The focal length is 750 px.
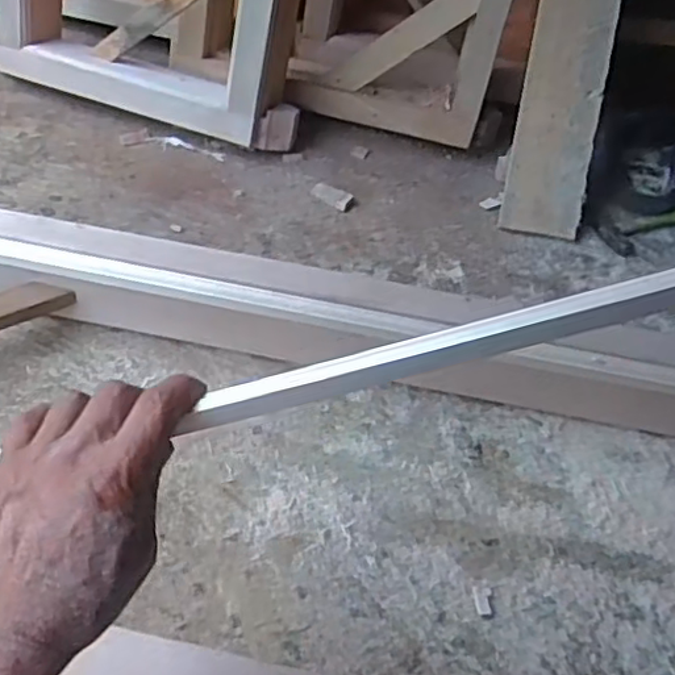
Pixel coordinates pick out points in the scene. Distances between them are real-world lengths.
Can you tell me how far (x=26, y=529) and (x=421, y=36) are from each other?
0.936m

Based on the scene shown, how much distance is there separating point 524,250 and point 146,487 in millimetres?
774

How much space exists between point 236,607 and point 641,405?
52.1 cm

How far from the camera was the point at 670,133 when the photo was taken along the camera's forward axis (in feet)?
3.780

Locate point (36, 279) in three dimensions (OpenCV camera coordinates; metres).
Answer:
(-0.331, -0.064, 0.806)

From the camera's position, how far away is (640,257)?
3.425 ft

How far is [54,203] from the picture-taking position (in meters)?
0.990

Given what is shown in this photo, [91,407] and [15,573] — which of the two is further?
[91,407]

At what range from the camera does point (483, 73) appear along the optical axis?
1.065 metres

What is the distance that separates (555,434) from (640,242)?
0.378 metres

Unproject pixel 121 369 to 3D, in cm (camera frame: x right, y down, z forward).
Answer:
(-24.1, 3.3, 83.1)

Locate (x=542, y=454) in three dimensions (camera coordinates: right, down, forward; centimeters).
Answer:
(21.5, 12.1, 81.8)

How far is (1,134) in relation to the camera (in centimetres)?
106.2

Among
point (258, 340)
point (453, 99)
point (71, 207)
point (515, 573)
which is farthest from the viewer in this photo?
point (453, 99)

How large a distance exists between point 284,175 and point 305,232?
4.87 inches

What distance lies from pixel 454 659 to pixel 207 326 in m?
0.412

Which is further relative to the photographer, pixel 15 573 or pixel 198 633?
pixel 198 633

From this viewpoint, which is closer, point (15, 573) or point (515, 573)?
point (15, 573)

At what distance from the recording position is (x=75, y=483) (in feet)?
1.161

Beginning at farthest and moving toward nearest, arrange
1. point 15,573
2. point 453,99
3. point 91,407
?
point 453,99
point 91,407
point 15,573

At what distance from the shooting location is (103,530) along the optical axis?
0.353 meters

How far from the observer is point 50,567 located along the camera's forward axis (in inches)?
13.58

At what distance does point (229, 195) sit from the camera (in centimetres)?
103.8
